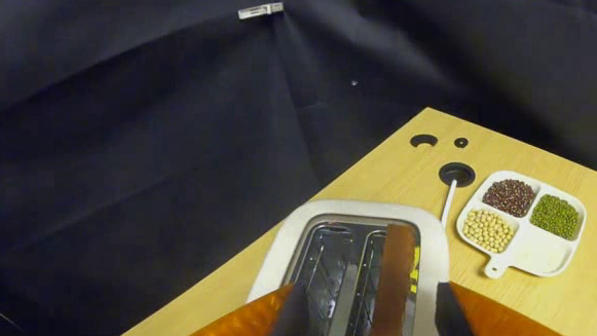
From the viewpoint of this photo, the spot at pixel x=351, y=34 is 0.638 m away.
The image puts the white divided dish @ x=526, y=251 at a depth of 0.317 m.
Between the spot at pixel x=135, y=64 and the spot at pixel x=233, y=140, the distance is 0.304 m.
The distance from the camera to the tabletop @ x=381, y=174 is 0.496 m.
